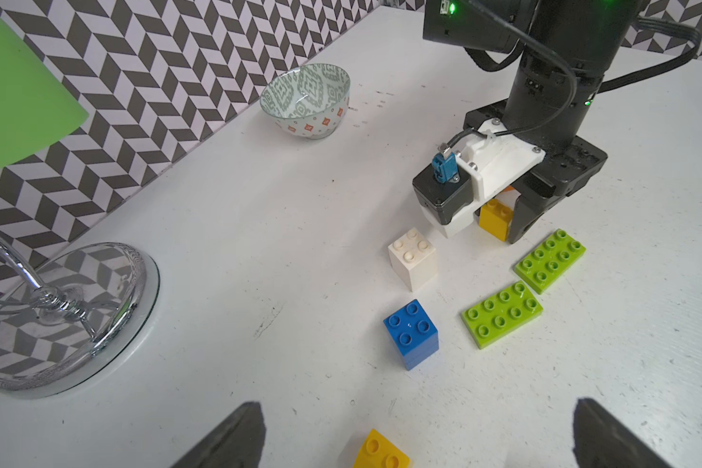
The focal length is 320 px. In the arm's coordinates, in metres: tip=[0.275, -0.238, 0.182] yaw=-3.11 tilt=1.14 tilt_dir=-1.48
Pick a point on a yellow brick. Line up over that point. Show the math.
Yellow brick: at (381, 463)
Spot straight below the gripper: (427, 456)
Offset right in the image: about -0.029 m
Offset up in the image: about -0.005 m
Image right, in the arm's axes = (cos(yaw), sin(yaw)) = (cos(-3.11), sin(-3.11)) = (-1.000, -0.032)
Image up, in the arm's axes = (-sin(yaw), cos(yaw)) = (0.032, -1.000)
Move = offset right * image right + offset up * image up = -0.029 * (-1.000, -0.032) + (-0.005) * (0.032, -1.000) = (0.029, 0.006) m
New position = tip + move = (0.275, -0.238) + (0.029, 0.006) = (0.304, -0.232) m
Length of the move = sqrt(0.029^2 + 0.006^2) = 0.030 m
Lined up before the move (within 0.02 m)? 0.030 >= 0.02, so no
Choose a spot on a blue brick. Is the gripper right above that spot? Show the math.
Blue brick: at (409, 326)
Spot straight below the gripper: (427, 456)
Offset right in the image: about -0.007 m
Offset up in the image: about 0.073 m
Image right, in the arm's axes = (cos(yaw), sin(yaw)) = (cos(-3.11), sin(-3.11)) = (-1.000, -0.032)
Image up, in the arm's axes = (-sin(yaw), cos(yaw)) = (0.032, -1.000)
Move = offset right * image right + offset up * image up = -0.007 * (-1.000, -0.032) + 0.073 * (0.032, -1.000) = (0.009, -0.073) m
New position = tip + move = (0.275, -0.238) + (0.009, -0.073) = (0.284, -0.311) m
Length of the move = sqrt(0.009^2 + (-0.073)^2) = 0.074 m
Lined up (within 0.02 m)? 0.074 >= 0.02, so no
